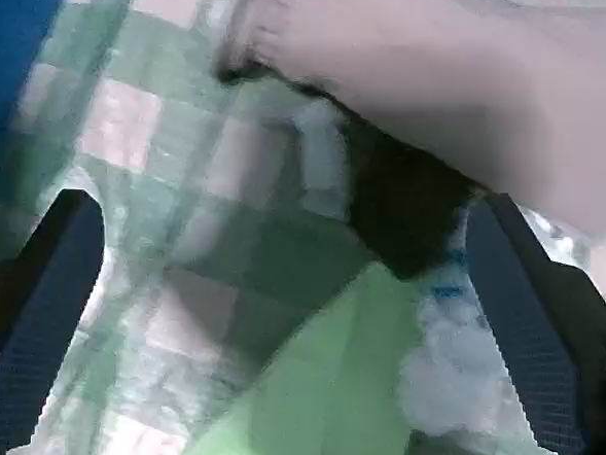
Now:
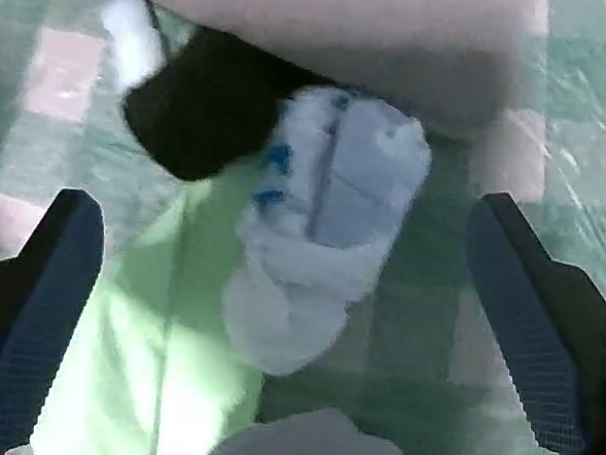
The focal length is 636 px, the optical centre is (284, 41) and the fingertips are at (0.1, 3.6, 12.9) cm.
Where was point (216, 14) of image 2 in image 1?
[402, 126]
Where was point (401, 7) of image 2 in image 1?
[550, 130]
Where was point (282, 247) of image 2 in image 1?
[455, 332]
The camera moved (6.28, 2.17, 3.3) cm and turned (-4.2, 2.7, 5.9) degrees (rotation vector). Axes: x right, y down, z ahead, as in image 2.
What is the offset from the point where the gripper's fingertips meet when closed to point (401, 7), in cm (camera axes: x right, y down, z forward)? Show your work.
Same point in image 1: (550, 130)
Lens distortion: too large to triangulate
Estimated depth ≈ 20.6 cm
Right of the camera = (x - centre x) × depth / focal length = (401 - 284) × 20.6 / 636 = 3.8 cm
Down from the camera = (y - centre y) × depth / focal length = (7 - 41) × 20.6 / 636 = -1.1 cm
From the fingertips = (right, down, depth) - fingertips = (3.8, -1.1, 20.6) - (0.1, 3.6, 12.9) = (3.7, -4.7, 7.7) cm
If I closed now, would that point be between the fingertips? no
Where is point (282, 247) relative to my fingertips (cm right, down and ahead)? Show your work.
Same point in image 1: (455, 332)
Lens distortion: too large to triangulate
Estimated depth ≈ 18.4 cm
Right of the camera ≈ -0.1 cm
Down from the camera ≈ 6.2 cm
From the fingertips = (right, down, depth) - fingertips = (-0.1, 6.2, 18.4) - (0.1, 3.6, 12.9) = (-0.2, 2.6, 5.5) cm
If I closed now, would that point be between the fingertips? no
